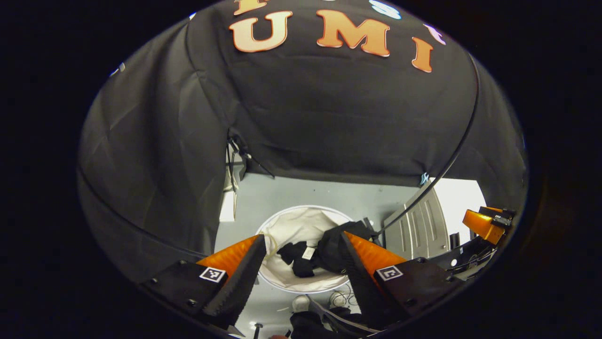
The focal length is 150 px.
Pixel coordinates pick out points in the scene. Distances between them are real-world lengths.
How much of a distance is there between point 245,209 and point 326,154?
0.760 metres

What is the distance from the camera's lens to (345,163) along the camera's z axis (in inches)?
43.62

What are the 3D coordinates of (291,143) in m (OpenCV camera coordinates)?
(-0.070, -0.232, 1.042)

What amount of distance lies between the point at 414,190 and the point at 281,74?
1513 mm

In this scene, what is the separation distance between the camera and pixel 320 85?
674 millimetres

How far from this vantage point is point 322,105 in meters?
0.776

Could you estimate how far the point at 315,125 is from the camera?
0.893 metres

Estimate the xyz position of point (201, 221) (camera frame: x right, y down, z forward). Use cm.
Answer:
(-64.7, 36.0, 76.5)

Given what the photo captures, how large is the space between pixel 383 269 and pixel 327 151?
1018 mm

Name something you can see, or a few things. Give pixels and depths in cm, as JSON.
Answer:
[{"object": "black clothes", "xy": [324, 247], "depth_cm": 48.4}, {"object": "grey floor", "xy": [301, 192], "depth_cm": 118.1}, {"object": "white laundry hamper", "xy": [287, 226], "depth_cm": 58.8}]

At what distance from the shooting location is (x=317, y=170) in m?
1.222

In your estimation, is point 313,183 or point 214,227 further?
point 313,183

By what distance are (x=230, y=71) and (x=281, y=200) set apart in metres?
1.089

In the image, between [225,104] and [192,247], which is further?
[225,104]

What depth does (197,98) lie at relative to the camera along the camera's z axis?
0.641 metres

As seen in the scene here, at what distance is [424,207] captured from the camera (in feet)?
1.641

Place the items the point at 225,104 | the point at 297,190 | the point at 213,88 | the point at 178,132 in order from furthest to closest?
1. the point at 297,190
2. the point at 225,104
3. the point at 213,88
4. the point at 178,132

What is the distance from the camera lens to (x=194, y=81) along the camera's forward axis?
22.10 inches
